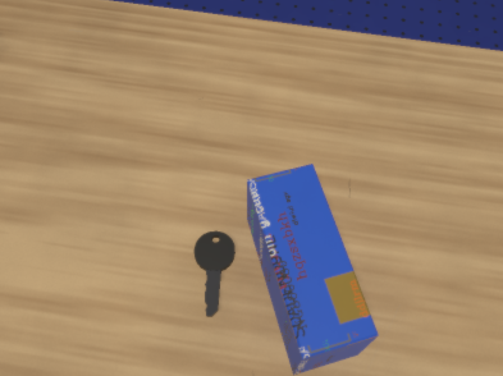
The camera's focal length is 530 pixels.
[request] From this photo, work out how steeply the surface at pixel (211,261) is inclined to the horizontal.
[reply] 1 degree
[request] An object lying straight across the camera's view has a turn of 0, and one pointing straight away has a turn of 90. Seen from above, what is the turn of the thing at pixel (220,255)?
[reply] 84 degrees
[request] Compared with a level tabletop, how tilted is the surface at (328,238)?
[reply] 0 degrees
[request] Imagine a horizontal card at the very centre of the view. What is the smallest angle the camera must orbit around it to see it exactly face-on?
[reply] 26 degrees
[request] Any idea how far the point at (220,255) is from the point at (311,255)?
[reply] 6.2 centimeters
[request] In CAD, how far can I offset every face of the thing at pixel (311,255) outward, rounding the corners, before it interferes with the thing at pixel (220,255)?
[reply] 1.0 centimeters
